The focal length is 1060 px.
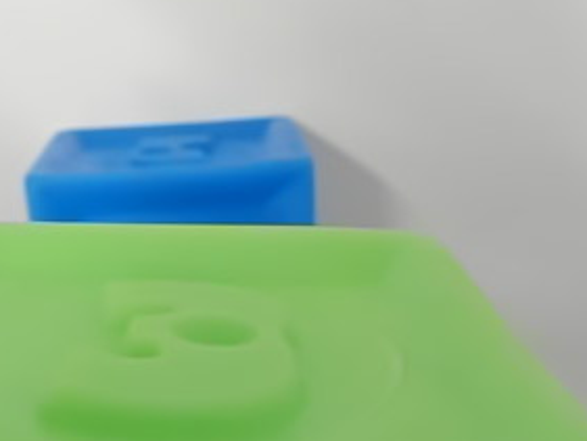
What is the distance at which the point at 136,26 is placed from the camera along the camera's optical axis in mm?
237

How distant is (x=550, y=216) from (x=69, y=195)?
0.12 meters

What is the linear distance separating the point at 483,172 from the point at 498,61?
0.083ft

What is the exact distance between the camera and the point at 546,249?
0.845ft

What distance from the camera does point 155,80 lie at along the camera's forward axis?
240 millimetres

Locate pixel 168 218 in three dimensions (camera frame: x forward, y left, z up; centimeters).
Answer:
(19.6, 2.3, 0.0)

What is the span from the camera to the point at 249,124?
23.7 cm

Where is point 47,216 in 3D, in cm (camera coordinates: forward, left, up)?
(19.2, 4.5, 0.1)

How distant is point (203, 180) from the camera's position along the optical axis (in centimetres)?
19.6

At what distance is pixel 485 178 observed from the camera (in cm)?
25.2

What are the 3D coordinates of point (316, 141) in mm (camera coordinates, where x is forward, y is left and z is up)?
(247, -5, 18)

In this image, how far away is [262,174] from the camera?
7.73 inches

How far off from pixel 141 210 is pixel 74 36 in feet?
0.20

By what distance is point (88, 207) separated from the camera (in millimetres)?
194

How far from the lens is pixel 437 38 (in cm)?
24.4
